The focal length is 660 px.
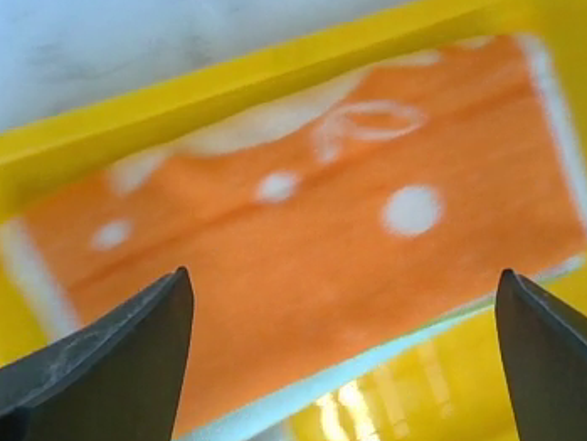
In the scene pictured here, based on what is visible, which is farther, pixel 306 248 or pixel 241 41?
pixel 241 41

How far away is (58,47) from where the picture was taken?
31.5 centimetres

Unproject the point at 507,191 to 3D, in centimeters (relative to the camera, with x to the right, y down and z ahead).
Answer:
(9.9, -1.4, 29.8)

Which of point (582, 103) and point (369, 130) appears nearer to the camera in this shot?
point (369, 130)

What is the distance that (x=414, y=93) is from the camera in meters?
0.29

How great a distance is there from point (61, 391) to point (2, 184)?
220mm

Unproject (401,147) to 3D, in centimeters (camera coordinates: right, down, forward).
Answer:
(4.9, -3.3, 29.2)

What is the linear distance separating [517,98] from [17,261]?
22.6 centimetres

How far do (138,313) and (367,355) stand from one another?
0.22m

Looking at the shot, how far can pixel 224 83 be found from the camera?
0.857 feet

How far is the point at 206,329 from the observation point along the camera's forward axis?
29.4 cm

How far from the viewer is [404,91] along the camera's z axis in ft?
0.94

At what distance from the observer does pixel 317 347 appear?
0.30 metres

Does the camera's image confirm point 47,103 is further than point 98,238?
Yes

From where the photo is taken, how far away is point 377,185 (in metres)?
0.29

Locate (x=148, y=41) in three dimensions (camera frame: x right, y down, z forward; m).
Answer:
(-0.069, -0.086, 0.319)

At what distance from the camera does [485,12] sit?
28.5cm

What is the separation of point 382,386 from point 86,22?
234 millimetres

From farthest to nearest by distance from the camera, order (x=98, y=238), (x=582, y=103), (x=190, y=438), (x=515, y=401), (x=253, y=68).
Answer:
(x=582, y=103), (x=190, y=438), (x=98, y=238), (x=253, y=68), (x=515, y=401)

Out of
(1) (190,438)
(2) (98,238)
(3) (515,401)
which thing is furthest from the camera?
(1) (190,438)

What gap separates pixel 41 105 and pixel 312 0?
13.9cm

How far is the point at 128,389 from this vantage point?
0.11m

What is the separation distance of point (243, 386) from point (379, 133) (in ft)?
0.42
